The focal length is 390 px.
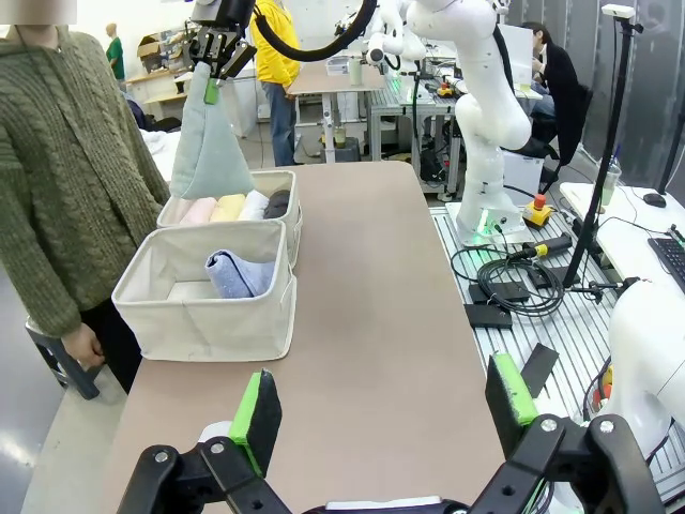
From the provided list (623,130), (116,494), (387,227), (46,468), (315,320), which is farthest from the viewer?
(623,130)

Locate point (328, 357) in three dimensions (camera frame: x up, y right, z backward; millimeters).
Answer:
(-160, -20, -632)

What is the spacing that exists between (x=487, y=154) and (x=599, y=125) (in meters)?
3.190

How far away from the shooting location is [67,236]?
597 millimetres

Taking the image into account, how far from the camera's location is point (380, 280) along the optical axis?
77.7 centimetres

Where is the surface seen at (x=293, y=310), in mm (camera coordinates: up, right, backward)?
(-91, -85, -705)

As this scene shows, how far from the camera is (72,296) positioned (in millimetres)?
644

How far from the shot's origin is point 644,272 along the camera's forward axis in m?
0.828

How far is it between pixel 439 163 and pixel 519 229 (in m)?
1.957

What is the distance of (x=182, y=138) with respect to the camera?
0.523 metres

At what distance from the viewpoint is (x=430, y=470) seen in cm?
46.3

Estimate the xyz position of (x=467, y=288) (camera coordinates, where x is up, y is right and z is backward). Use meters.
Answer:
(-0.071, 0.323, -0.949)

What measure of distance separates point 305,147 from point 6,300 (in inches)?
119.03

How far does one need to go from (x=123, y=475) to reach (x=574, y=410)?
81.6 cm

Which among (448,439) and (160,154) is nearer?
(448,439)

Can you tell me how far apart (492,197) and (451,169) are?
170.9 cm

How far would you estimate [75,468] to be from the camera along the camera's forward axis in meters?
1.205

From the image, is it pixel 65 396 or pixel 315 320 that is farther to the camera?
pixel 65 396

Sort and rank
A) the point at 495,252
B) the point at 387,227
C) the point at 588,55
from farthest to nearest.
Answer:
the point at 588,55 > the point at 495,252 > the point at 387,227

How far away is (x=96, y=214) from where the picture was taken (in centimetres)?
64.2

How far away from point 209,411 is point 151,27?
470.3 cm

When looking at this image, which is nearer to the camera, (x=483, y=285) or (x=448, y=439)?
(x=448, y=439)

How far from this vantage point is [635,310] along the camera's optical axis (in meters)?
0.355
